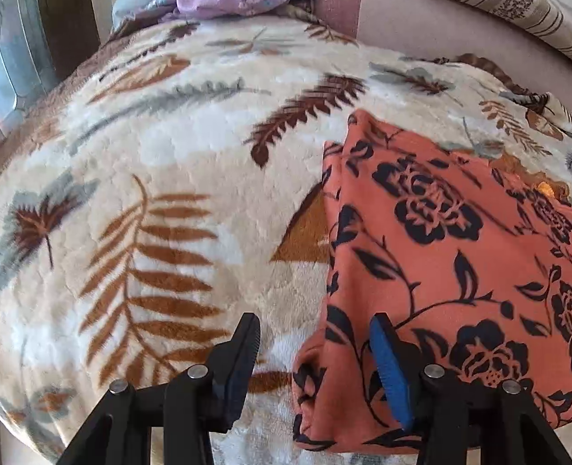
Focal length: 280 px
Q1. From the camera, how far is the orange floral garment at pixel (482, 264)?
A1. 13.8 centimetres.

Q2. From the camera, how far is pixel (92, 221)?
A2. 18.0 centimetres.

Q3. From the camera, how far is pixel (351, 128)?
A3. 20.7 centimetres.

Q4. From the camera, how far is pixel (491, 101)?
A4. 35.5 centimetres.

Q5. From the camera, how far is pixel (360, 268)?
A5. 13.4 centimetres.

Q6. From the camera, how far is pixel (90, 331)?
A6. 13.2 centimetres.

